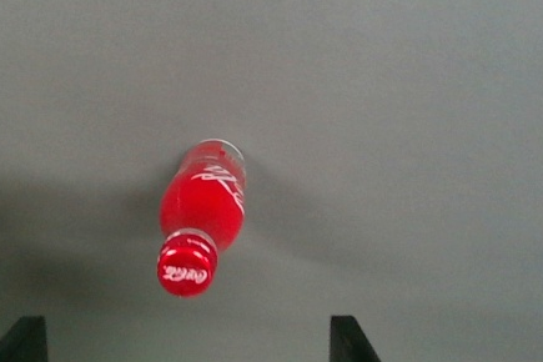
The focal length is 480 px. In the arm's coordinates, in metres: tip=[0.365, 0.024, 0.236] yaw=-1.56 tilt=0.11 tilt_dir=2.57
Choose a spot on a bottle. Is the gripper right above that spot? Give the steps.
Bottle: pixel (202, 200)
Going straight down, the gripper lands at: (203, 235)
Offset right in the image ≈ -0.004 m
Offset up in the image ≈ 0.004 m
Image right, in the arm's axes = (cos(yaw), sin(yaw)) = (cos(-1.56), sin(-1.56)) = (0.011, -1.000)
Image up, in the arm's axes = (-sin(yaw), cos(yaw)) = (1.000, 0.011)
Move = offset right × image right + offset up × image up = -0.004 × (0.011, -1.000) + 0.004 × (1.000, 0.011) = (0.004, 0.004) m
Target = tip + move = (0.365, 0.024) + (0.004, 0.004) = (0.369, 0.028) m
Length of the move = √(0.004² + 0.004²) = 0.006 m
Lined up (within 0.02 m)? 0.006 < 0.02, so yes
